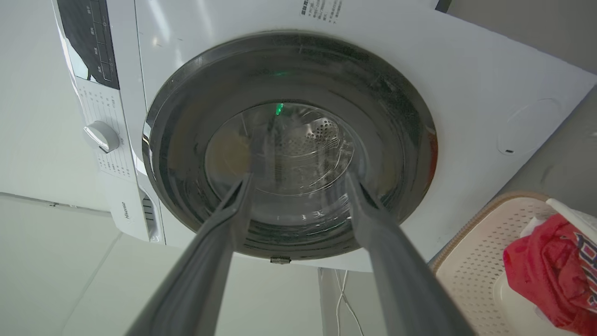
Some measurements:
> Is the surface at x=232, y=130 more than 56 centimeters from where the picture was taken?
No
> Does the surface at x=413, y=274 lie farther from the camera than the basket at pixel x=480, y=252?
No
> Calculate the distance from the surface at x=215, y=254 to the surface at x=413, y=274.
About 6.1 centimeters, straight-line.
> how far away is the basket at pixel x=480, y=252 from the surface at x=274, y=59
Around 51.5 centimeters, point to point.
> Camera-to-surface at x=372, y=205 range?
9.6 centimeters.
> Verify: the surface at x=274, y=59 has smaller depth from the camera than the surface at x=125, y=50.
Yes
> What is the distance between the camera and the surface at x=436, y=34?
Its depth is about 31.2 centimeters.
